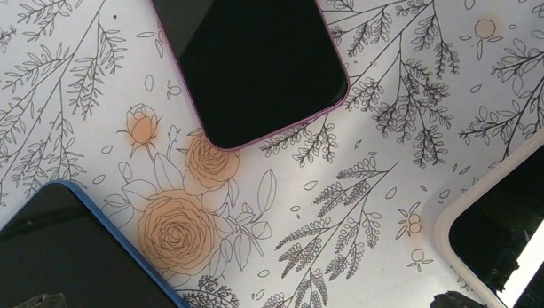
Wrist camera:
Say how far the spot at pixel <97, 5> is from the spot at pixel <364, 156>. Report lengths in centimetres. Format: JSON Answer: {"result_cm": 15.4}
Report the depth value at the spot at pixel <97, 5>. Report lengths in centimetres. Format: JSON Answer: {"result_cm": 19.3}
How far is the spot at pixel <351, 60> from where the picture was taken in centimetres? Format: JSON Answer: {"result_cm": 18.7}
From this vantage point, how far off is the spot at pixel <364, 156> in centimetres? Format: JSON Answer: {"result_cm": 18.4}
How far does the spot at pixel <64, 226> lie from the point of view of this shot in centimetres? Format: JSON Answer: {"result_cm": 17.6}
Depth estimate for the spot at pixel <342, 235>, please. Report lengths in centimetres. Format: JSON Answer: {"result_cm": 18.1}
